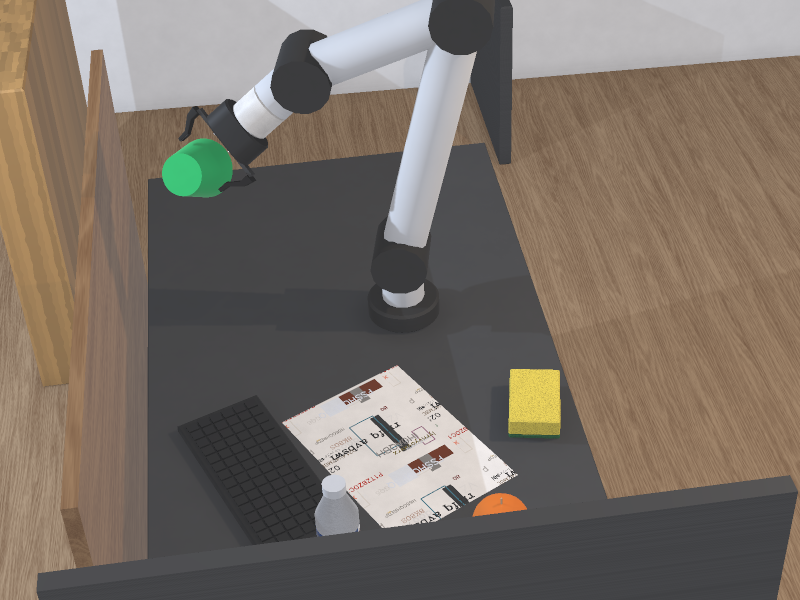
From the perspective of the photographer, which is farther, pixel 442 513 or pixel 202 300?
pixel 202 300

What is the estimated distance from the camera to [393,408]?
2.122 m

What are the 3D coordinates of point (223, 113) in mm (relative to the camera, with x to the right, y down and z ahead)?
(-262, -277, 2100)

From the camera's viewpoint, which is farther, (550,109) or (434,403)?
(550,109)

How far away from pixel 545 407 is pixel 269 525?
17.27 inches

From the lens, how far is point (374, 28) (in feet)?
6.514

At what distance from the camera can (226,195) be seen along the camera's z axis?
2.581m

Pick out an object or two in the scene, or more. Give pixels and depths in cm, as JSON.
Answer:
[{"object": "sponge", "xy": [534, 403], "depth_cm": 206.9}, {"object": "keyboard", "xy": [256, 471], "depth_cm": 200.7}]

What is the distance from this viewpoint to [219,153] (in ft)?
7.105

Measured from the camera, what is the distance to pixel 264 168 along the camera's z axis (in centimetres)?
264.5

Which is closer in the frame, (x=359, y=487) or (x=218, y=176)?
(x=359, y=487)

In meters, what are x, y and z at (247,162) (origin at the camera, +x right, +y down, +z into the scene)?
(-0.228, -0.206, 2.122)

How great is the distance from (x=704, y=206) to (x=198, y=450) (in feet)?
6.545

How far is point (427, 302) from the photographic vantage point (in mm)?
2261

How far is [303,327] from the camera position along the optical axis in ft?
7.476

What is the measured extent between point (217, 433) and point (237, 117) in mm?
465

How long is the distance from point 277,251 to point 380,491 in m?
0.601

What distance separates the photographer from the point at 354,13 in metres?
4.020
